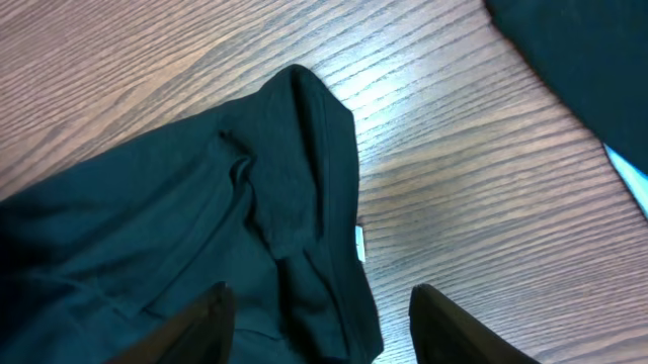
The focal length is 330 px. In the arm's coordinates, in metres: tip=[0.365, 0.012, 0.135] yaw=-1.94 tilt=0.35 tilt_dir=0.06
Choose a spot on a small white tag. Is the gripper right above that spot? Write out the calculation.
Small white tag: at (358, 228)
Where the gripper would land: (350, 208)
Offset right in the image ≈ 0.006 m
Offset up in the image ≈ -0.015 m
Image right, in the arm's axes = (cos(yaw), sin(yaw)) = (cos(-1.94), sin(-1.94)) = (-0.361, -0.933)
Image up, in the arm's axes = (-sin(yaw), cos(yaw)) = (0.933, -0.361)
Move = offset right × image right + offset up × image up = 0.006 × (-0.361, -0.933) + (-0.015) × (0.933, -0.361) = (-0.016, 0.000) m
New position = tip + move = (0.365, 0.012) + (-0.016, 0.000) = (0.349, 0.012) m
Distance to move = √((-0.016)² + 0.000²) = 0.016 m
Lined up (within 0.02 m)? 0.016 < 0.02, so yes
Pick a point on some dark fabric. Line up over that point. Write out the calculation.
Dark fabric: at (215, 202)
Where the gripper would land: (350, 208)
Offset right in the image ≈ -0.099 m
Offset up in the image ≈ 0.001 m
Image right, in the arm's axes = (cos(yaw), sin(yaw)) = (cos(-1.94), sin(-1.94)) = (-0.361, -0.933)
Image up, in the arm's axes = (-sin(yaw), cos(yaw)) = (0.933, -0.361)
Move = offset right × image right + offset up × image up = -0.099 × (-0.361, -0.933) + 0.001 × (0.933, -0.361) = (0.037, 0.092) m
New position = tip + move = (0.365, 0.012) + (0.037, 0.092) = (0.402, 0.104) m
Distance to move = √(0.037² + 0.092²) = 0.099 m
Lined up before moving (within 0.02 m)? 0.099 ≥ 0.02, so no
